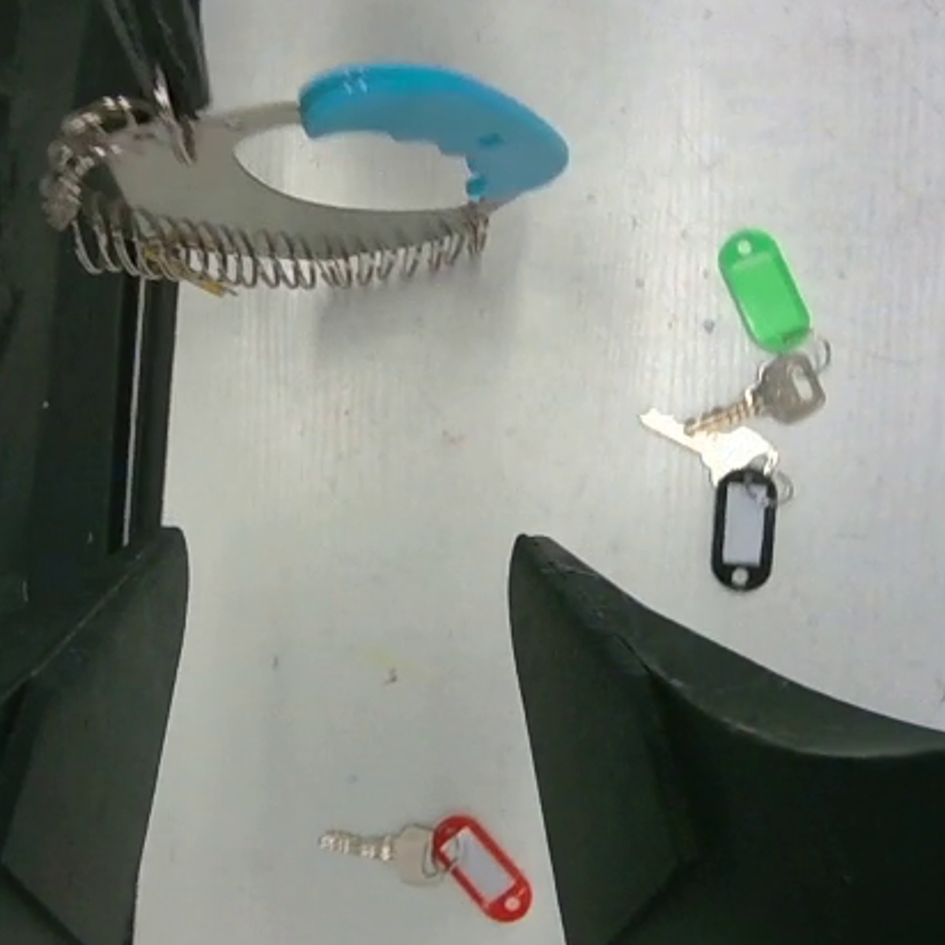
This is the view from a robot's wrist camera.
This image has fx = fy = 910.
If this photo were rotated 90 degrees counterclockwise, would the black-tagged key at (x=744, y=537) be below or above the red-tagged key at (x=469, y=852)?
above
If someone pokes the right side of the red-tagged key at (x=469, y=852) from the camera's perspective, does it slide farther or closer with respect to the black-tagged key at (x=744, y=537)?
farther
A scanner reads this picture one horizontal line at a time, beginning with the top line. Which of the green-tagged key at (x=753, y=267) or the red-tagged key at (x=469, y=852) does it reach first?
the green-tagged key
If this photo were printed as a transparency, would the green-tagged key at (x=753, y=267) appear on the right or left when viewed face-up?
right
